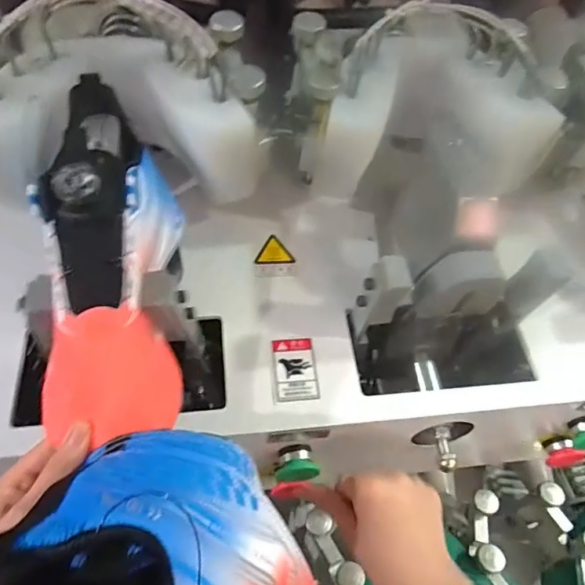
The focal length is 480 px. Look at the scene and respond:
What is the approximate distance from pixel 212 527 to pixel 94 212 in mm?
212

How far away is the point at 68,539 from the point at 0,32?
36.4cm

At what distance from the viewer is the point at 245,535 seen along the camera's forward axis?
0.792 feet

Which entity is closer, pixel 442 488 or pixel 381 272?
pixel 381 272

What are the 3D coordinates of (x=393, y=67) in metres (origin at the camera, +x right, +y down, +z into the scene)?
(0.093, -0.208, 0.439)

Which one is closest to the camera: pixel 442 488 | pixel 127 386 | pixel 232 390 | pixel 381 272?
pixel 127 386

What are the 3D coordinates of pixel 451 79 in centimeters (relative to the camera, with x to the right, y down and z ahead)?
(14.5, -19.5, 43.5)

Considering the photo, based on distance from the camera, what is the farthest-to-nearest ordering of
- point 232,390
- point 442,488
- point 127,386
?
1. point 442,488
2. point 232,390
3. point 127,386

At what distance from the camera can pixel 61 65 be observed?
1.346 ft

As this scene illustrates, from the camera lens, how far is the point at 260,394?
392mm

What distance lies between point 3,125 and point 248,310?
0.819ft

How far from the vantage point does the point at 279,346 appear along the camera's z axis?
416mm

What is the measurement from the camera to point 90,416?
0.974 feet

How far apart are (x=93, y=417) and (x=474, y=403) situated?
0.30 metres

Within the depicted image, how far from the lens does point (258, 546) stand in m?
0.25

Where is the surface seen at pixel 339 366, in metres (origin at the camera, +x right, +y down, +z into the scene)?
(0.041, 0.064, 0.410)

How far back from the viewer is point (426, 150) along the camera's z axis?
16.00 inches

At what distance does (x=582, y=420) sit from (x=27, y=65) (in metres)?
0.58

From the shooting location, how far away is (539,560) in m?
0.60

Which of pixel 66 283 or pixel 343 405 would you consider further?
pixel 343 405

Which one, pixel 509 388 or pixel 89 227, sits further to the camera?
pixel 509 388

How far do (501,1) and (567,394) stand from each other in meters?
0.51

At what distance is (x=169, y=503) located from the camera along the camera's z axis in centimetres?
21.7
